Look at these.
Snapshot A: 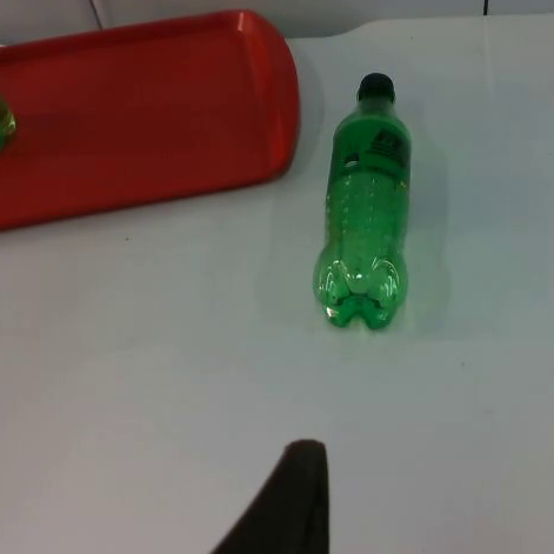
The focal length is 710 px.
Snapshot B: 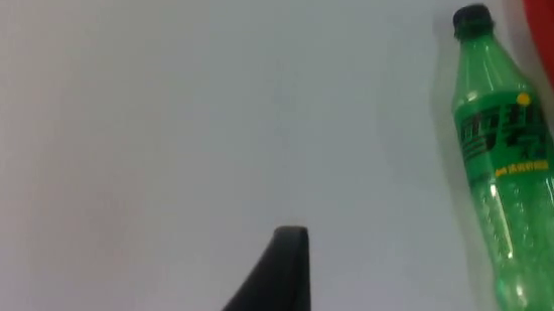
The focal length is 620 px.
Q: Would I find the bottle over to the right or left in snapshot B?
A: right
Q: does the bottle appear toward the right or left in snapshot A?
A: right
